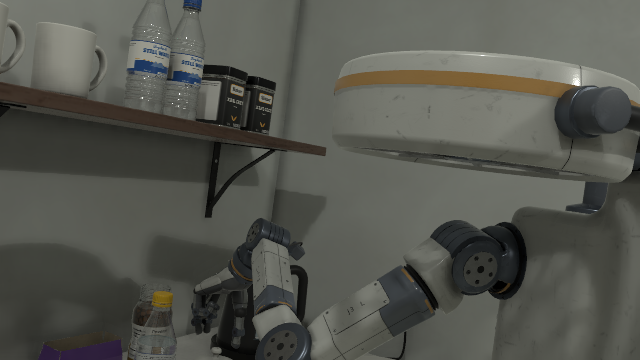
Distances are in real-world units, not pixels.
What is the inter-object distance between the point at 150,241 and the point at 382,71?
0.935 metres

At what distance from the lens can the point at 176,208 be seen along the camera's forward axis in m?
1.352

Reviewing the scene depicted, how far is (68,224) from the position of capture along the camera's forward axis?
3.614 ft

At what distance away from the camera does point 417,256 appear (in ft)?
2.573

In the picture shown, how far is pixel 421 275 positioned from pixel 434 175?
0.755 m

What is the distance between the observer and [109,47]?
1.132m

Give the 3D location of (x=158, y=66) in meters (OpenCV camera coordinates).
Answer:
(-0.261, -0.183, 0.951)

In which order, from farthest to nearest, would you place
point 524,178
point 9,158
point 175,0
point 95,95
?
point 524,178, point 175,0, point 95,95, point 9,158

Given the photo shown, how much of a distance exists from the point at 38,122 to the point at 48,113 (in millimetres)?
49

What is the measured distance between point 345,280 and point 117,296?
60.7cm

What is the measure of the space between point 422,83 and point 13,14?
784mm

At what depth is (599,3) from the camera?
1317mm

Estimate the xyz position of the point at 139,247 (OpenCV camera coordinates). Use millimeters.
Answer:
(-388, 145, 1267)

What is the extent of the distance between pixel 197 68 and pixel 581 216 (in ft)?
2.179

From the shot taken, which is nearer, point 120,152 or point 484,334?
point 120,152

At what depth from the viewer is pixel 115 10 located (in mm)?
1133

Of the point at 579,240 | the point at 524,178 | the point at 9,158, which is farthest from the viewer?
the point at 524,178

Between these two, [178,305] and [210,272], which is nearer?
[178,305]

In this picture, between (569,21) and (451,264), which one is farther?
(569,21)

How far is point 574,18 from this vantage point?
52.76 inches

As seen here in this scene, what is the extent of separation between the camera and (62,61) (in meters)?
0.806

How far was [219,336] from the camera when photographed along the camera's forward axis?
1340 millimetres

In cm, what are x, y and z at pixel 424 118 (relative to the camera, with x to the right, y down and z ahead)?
(8.3, -4.9, 46.6)
